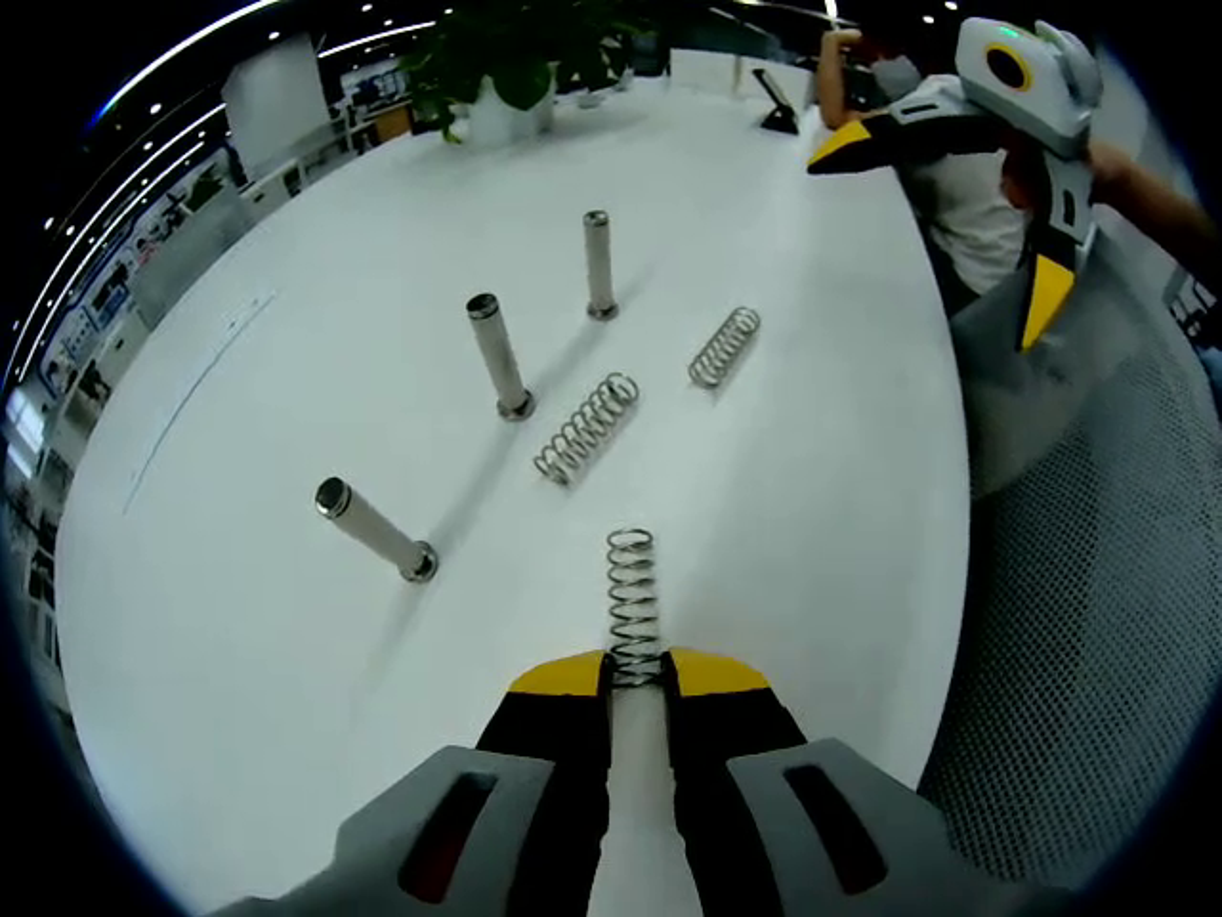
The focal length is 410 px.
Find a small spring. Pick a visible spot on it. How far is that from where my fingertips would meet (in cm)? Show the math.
Where the fingertips would meet: pixel (639, 654), depth ~ 11.6 cm
Small spring: pixel (631, 545), depth ~ 14.5 cm
Ahead = object depth - fingertip depth = 14.5 - 11.6 = 2.9 cm
Right of the fingertips ~ -0.2 cm
Down from the fingertips ~ -2.9 cm
Straight-line distance = sqrt(ahead**2 + right**2 + down**2) = sqrt(2.9**2 + (-0.2)**2 + (-2.9)**2) = 4.1 cm
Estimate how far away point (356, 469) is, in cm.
16.3
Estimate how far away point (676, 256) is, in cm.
24.5
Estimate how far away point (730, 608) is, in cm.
13.3
